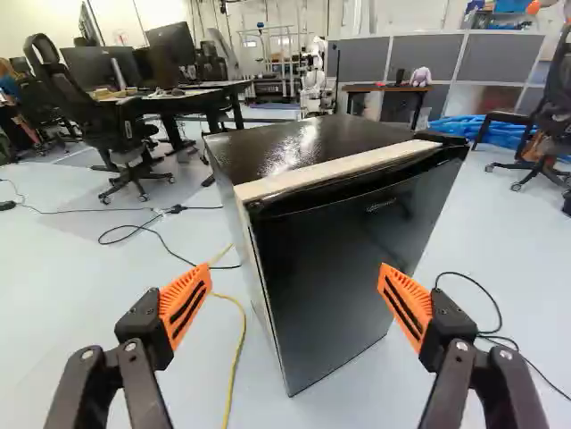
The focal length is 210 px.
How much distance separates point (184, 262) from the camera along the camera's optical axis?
1.26 meters

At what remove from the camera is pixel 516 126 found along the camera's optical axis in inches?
96.22

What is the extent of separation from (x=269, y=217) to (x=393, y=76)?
11.596 ft

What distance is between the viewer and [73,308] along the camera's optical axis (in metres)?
1.04

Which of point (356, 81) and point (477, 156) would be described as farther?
point (356, 81)

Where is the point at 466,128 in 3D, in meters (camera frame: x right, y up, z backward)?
(2.253, 1.238, -2.752)

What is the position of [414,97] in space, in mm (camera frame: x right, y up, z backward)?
(1570, 1630, -2757)

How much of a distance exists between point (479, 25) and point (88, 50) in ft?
13.18

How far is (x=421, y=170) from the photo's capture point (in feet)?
1.30

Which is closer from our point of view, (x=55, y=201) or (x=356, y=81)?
(x=55, y=201)

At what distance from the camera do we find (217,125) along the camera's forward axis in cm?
208.4

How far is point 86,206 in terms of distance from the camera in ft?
6.06

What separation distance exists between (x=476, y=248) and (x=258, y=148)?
150.0 centimetres

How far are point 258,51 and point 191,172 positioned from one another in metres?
4.86

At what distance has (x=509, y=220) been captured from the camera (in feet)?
4.91

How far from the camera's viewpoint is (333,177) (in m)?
0.34

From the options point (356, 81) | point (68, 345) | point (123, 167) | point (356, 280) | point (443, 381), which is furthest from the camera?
point (356, 81)

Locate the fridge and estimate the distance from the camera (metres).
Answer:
(348, 259), 0.433 metres
